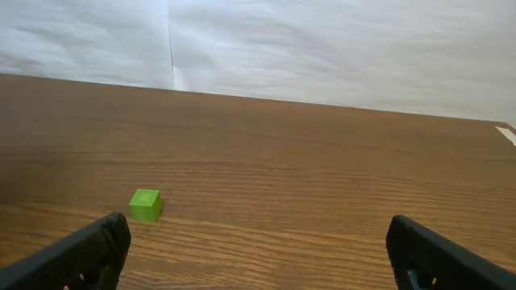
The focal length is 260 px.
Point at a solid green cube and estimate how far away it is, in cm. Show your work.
Location: (146, 204)
Edge pixels: (130, 204), (161, 205)
Size in pixels = √((161 − 130)² + (205 − 204)²) = 31 px
Real size ≈ 3.4 cm
Distance = focal length × real size ÷ size in pixels = 260 × 3.4 ÷ 31 = 28.5 cm
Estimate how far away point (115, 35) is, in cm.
58.0
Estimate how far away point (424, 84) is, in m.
0.595
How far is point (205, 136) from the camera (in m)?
0.476
